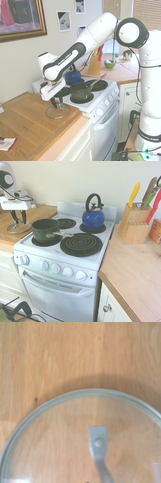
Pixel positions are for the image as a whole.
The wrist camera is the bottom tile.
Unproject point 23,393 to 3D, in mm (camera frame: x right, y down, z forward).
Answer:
(-49, -8, 176)

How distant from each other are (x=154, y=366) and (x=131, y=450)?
3.02 inches

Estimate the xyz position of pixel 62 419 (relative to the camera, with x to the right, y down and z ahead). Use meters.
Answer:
(-0.016, 0.015, 0.177)

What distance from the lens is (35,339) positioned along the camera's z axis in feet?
0.571

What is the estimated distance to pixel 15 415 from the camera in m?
0.177

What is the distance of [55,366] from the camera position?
0.176m

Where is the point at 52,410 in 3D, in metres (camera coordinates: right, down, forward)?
(-0.024, 0.007, 0.176)

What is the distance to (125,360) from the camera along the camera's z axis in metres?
0.177

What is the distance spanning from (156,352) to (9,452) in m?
0.153

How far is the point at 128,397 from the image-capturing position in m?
0.174

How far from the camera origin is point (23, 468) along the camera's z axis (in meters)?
0.177

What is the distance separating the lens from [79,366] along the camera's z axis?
17.6 centimetres

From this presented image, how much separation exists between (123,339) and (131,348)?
1.0cm

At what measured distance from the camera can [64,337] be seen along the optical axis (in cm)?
17.5

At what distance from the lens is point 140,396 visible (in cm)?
17.9

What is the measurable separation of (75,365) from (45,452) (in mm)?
80

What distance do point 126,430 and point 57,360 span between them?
0.280 ft
